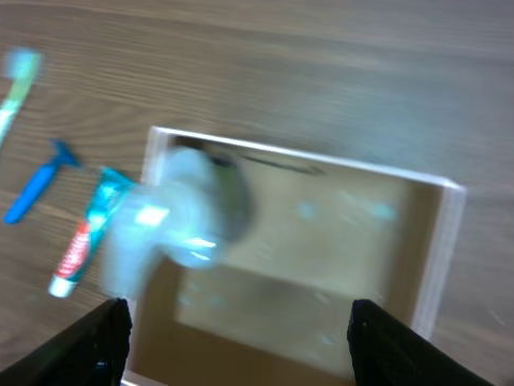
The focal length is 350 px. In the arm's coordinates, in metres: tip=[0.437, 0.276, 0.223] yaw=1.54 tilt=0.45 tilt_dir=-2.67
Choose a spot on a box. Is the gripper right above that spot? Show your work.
Box: at (347, 239)
Going straight down, the gripper lands at: (291, 221)
Offset right in the image ~ 0.048 m
Offset up in the image ~ -0.015 m
Image right, in the arm's axes = (cos(yaw), sin(yaw)) = (cos(1.54), sin(1.54)) = (0.031, 1.000)
Image up, in the arm's axes = (-sin(yaw), cos(yaw)) = (-1.000, 0.031)
Move = offset right * image right + offset up * image up = 0.048 * (0.031, 1.000) + (-0.015) * (-1.000, 0.031) = (0.016, 0.048) m
New position = tip + move = (0.437, 0.276) + (0.016, 0.048) = (0.453, 0.324) m
Distance to move = sqrt(0.016**2 + 0.048**2) = 0.051 m
Lined up (within 0.02 m)? 0.051 >= 0.02, so no
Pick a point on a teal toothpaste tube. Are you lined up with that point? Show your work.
Teal toothpaste tube: at (114, 187)
Going straight down, the gripper lands at: (291, 221)
Offset right in the image ~ -0.179 m
Offset up in the image ~ 0.031 m
Image right, in the arm's axes = (cos(yaw), sin(yaw)) = (cos(1.54), sin(1.54)) = (0.031, 1.000)
Image up, in the arm's axes = (-sin(yaw), cos(yaw)) = (-1.000, 0.031)
Move = offset right * image right + offset up * image up = -0.179 * (0.031, 1.000) + 0.031 * (-1.000, 0.031) = (-0.037, -0.178) m
New position = tip + move = (0.437, 0.276) + (-0.037, -0.178) = (0.400, 0.098) m
Distance to move = sqrt((-0.037)**2 + (-0.178)**2) = 0.182 m
Lined up (within 0.02 m)? 0.182 >= 0.02, so no
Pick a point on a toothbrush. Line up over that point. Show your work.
Toothbrush: at (24, 58)
Going straight down, the gripper lands at: (291, 221)
Offset right in the image ~ -0.292 m
Offset up in the image ~ 0.171 m
Image right, in the arm's axes = (cos(yaw), sin(yaw)) = (cos(1.54), sin(1.54)) = (0.031, 1.000)
Image up, in the arm's axes = (-sin(yaw), cos(yaw)) = (-1.000, 0.031)
Move = offset right * image right + offset up * image up = -0.292 * (0.031, 1.000) + 0.171 * (-1.000, 0.031) = (-0.180, -0.287) m
New position = tip + move = (0.437, 0.276) + (-0.180, -0.287) = (0.257, -0.011) m
Distance to move = sqrt((-0.180)**2 + (-0.287)**2) = 0.339 m
Lined up already (within 0.02 m)? 0.339 >= 0.02, so no
